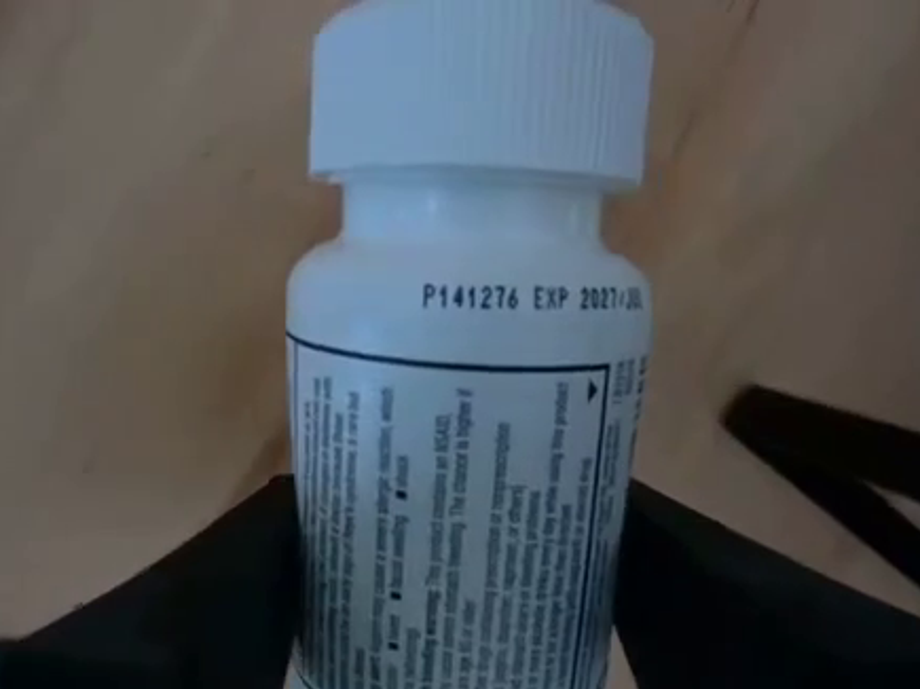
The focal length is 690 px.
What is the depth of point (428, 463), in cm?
7.6
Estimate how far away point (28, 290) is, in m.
0.110
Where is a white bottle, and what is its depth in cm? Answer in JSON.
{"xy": [468, 313], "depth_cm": 7.3}
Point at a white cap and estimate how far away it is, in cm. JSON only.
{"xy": [460, 83], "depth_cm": 7.0}
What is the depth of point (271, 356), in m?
0.123
